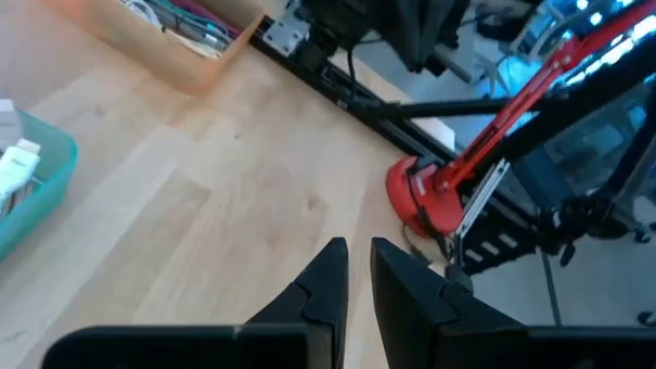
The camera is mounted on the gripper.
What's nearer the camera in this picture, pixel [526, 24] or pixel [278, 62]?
pixel [526, 24]
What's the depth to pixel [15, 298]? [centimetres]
26.3
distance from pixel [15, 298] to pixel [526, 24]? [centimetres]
45.0
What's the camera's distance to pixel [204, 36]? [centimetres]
50.3
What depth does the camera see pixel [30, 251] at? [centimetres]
28.3
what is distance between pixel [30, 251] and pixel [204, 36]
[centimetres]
35.2
